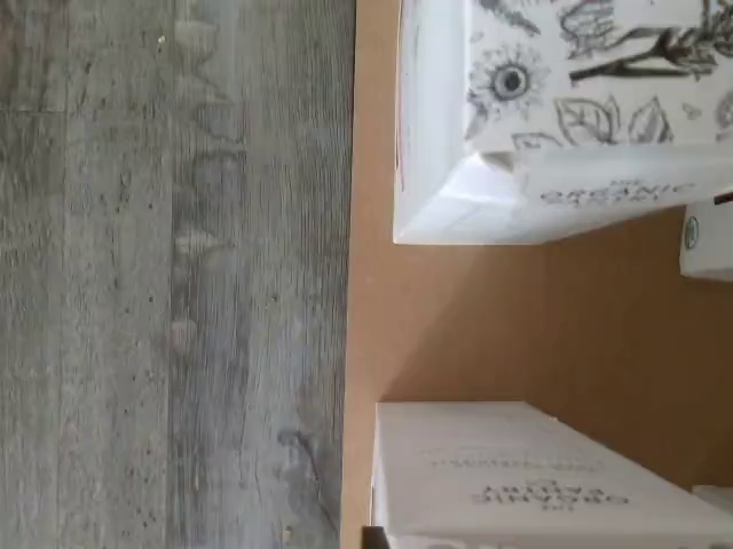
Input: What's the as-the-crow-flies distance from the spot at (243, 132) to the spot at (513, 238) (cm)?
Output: 17.3
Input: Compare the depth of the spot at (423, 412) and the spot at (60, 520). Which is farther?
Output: spot at (60, 520)
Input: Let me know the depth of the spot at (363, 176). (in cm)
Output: 30.4
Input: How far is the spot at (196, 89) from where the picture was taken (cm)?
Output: 36.8
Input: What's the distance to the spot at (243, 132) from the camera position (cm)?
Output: 36.9
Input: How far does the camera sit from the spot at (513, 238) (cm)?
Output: 26.8
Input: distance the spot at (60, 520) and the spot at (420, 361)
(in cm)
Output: 21.0
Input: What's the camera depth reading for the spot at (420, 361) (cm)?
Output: 30.3
